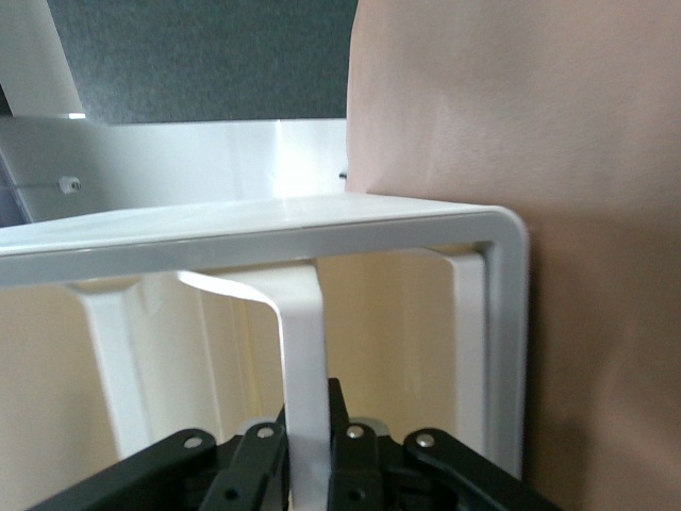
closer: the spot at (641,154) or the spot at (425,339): spot at (641,154)
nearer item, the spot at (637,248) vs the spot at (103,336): spot at (637,248)
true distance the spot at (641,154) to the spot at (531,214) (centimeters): 5
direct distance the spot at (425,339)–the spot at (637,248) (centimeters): 11
